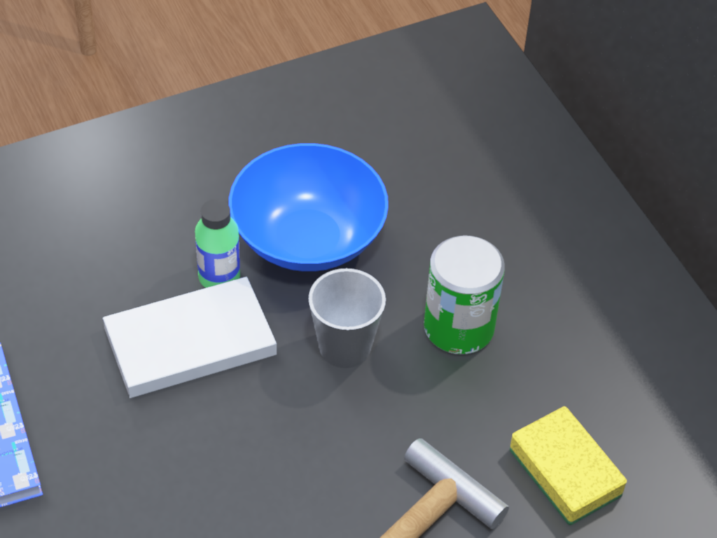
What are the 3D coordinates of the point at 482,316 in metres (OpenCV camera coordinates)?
(0.125, 0.048, 1.610)

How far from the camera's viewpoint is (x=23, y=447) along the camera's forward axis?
154.8 cm

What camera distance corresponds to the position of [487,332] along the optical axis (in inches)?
64.61

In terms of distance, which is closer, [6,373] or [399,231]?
[6,373]

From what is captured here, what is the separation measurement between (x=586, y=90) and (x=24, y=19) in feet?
4.01

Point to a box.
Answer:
(189,336)

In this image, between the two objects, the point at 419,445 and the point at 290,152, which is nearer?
the point at 419,445

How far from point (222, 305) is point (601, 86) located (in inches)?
23.01

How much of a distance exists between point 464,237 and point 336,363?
18.3 centimetres

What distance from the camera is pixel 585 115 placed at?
6.611 ft

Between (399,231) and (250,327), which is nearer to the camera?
(250,327)

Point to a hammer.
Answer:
(444, 494)

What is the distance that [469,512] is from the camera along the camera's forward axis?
5.056 ft

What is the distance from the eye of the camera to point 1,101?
269.4 cm

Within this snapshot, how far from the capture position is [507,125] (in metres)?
1.86

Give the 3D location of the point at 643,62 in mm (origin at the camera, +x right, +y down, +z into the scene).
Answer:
(327, -236, 1837)

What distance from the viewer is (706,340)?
1679 millimetres

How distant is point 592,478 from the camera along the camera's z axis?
5.034 ft

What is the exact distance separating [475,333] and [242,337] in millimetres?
237
